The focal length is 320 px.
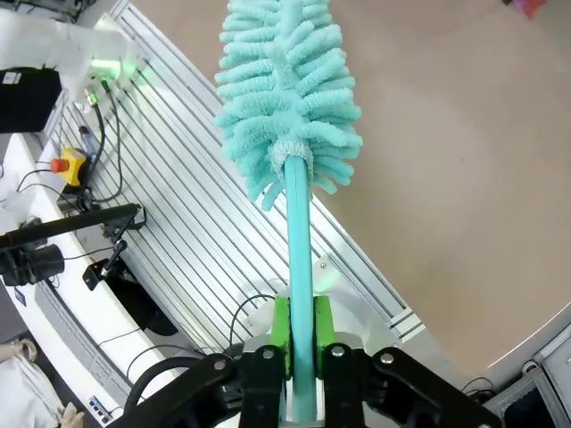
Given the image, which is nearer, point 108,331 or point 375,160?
point 375,160

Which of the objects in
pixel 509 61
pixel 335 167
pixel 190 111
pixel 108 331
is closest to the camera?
pixel 335 167

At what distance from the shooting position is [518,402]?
0.995m

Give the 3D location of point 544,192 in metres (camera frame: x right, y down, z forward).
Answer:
(0.348, -0.039, 0.328)

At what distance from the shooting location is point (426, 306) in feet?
1.342

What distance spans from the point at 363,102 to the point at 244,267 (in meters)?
0.397

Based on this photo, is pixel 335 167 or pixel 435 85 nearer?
pixel 335 167

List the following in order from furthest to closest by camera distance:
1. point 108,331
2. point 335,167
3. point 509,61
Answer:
point 108,331 > point 509,61 > point 335,167

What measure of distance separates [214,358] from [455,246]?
377 mm

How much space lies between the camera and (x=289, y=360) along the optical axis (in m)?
0.118

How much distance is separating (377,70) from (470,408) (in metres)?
0.392

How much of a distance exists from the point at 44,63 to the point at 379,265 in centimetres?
72.2

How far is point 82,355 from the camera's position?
2.395 feet

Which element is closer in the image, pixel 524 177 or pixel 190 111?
pixel 524 177

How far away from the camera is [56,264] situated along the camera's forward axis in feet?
2.215

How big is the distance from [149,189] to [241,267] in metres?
0.275

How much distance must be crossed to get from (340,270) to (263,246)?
0.504 feet

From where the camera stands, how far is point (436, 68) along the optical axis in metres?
0.345

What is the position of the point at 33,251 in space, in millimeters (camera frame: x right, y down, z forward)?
(-648, 79, 650)

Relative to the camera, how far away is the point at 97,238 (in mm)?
692

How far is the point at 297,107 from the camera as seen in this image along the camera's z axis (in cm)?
13.1

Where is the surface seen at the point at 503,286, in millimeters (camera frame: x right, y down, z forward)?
(306, 91, 369)

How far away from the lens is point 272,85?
13.5 cm
